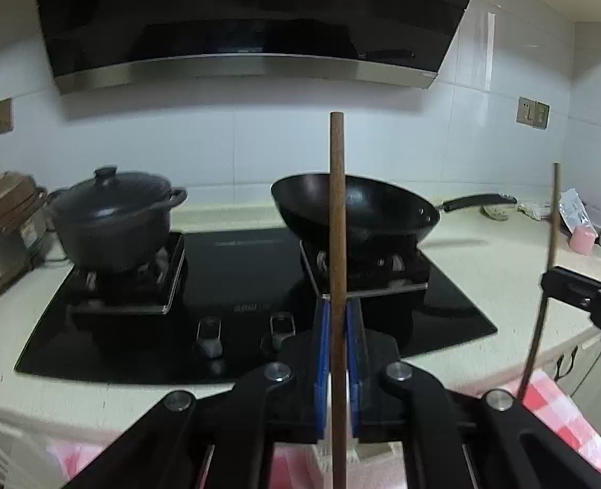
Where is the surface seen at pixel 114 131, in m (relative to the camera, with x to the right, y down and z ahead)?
(-0.481, -0.274, 0.688)

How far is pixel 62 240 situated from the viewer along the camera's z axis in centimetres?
42.1

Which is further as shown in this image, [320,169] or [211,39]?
[320,169]

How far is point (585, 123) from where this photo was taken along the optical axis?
2.598 ft

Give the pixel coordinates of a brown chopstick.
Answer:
(339, 304)

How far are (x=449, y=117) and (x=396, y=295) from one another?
0.590m

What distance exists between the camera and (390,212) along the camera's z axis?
26.17 inches

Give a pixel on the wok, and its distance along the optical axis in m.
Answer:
(356, 212), 0.686 m

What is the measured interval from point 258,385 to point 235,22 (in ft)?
2.101

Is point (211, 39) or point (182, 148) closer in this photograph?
point (211, 39)

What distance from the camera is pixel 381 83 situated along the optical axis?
748 millimetres

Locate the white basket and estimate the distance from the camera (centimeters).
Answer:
(372,474), 27.3 centimeters

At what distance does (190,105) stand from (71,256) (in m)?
0.452

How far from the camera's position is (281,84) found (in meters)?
0.714

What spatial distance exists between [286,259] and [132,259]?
30.8 centimetres

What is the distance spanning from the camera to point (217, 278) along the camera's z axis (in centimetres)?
59.3

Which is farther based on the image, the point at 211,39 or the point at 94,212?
the point at 211,39

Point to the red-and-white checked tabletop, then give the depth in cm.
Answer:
(566, 430), 33.7 cm

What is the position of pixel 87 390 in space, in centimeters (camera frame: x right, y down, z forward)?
(-30.0, 20.1, 34.2)

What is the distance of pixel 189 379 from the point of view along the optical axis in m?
0.385

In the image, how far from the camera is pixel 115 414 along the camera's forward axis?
320 millimetres
